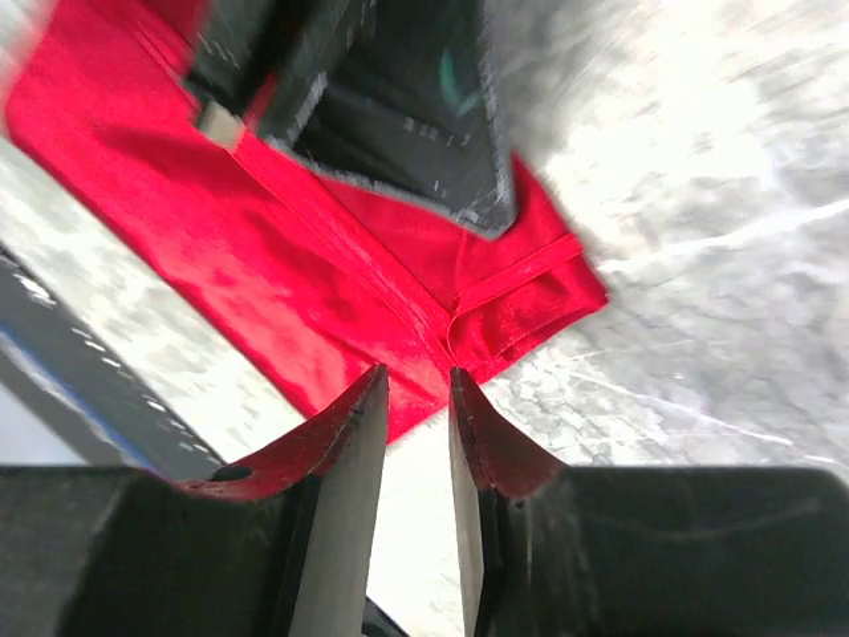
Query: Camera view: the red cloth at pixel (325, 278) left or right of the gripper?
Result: Left
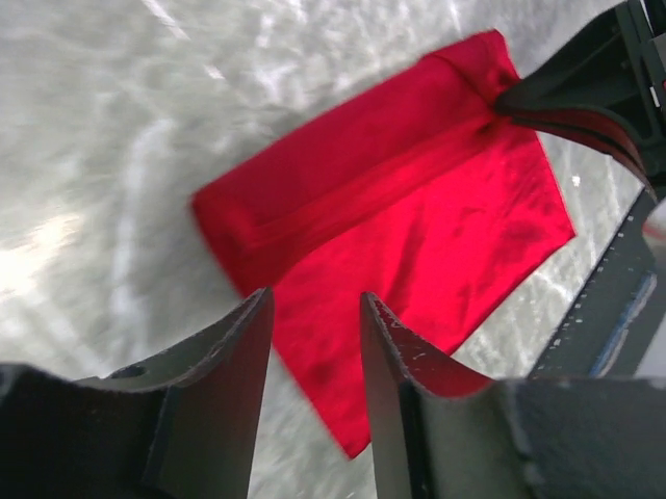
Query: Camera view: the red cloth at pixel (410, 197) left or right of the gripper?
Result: Right
